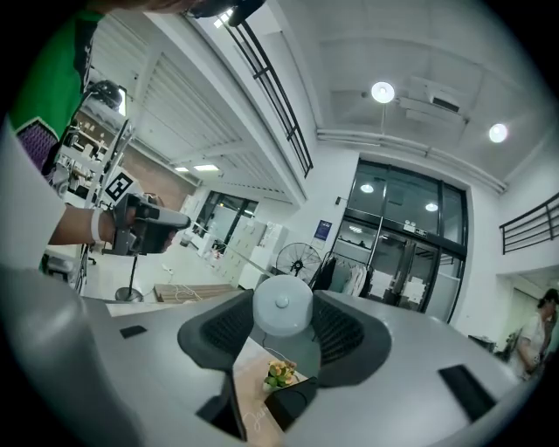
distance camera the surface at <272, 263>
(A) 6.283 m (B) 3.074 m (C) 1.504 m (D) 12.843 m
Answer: B
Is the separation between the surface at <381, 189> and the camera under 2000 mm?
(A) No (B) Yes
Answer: A
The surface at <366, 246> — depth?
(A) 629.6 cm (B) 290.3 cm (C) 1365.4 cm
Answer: B
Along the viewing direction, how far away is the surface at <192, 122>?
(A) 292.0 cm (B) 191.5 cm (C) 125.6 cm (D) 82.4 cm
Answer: B
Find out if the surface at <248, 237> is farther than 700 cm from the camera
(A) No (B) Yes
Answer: A
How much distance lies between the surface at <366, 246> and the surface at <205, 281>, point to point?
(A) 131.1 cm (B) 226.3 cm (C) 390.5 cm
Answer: C
